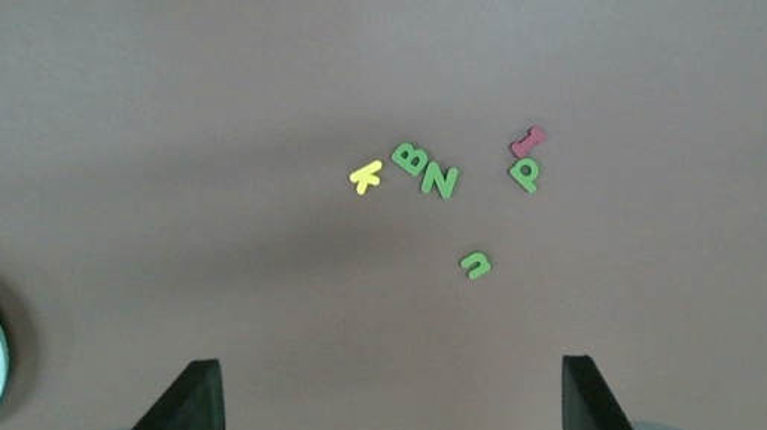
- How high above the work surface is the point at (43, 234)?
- Approximately 0.0 cm
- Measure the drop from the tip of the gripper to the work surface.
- Approximately 39.7 cm
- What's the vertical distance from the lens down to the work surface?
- Approximately 54.9 cm
